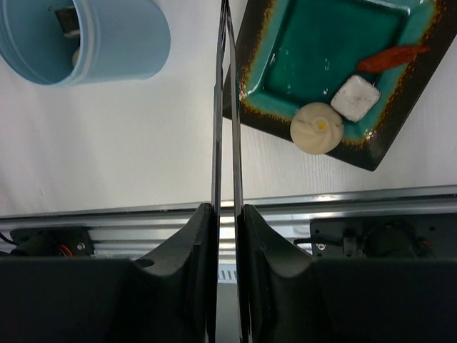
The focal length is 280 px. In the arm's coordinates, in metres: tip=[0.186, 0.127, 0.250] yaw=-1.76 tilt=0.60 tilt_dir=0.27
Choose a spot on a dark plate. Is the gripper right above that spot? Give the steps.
Dark plate: at (300, 48)
Where the gripper would land: (280, 134)
Error right in the image ≈ 0.017 m
Error up in the image ≈ 0.098 m
Image right, in the arm's axes = (cos(yaw), sin(yaw)) = (cos(-1.76), sin(-1.76)) = (-0.188, -0.982)
Image up, in the arm's axes = (-sin(yaw), cos(yaw)) = (0.982, -0.188)
Move = error right * image right + error up * image up = 0.017 * (-0.188, -0.982) + 0.098 * (0.982, -0.188) = (0.093, -0.035) m
Goal = tip + move = (0.186, 0.127) + (0.093, -0.035) = (0.279, 0.092) m
Distance to move = sqrt(0.093^2 + (-0.035)^2) = 0.099 m
Lined up (within 0.02 m)? 0.099 >= 0.02, so no
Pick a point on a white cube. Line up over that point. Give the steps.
White cube: at (358, 96)
Where the gripper would land: (280, 134)
Error right in the image ≈ 0.082 m
Error up in the image ≈ 0.047 m
Image right, in the arm's axes = (cos(yaw), sin(yaw)) = (cos(-1.76), sin(-1.76)) = (-0.188, -0.982)
Image up, in the arm's axes = (-sin(yaw), cos(yaw)) = (0.982, -0.188)
Move = error right * image right + error up * image up = 0.082 * (-0.188, -0.982) + 0.047 * (0.982, -0.188) = (0.031, -0.089) m
Goal = tip + move = (0.186, 0.127) + (0.031, -0.089) = (0.217, 0.038) m
Distance to move = sqrt(0.031^2 + (-0.089)^2) = 0.094 m
Lined up already (within 0.02 m)? 0.094 >= 0.02, so no
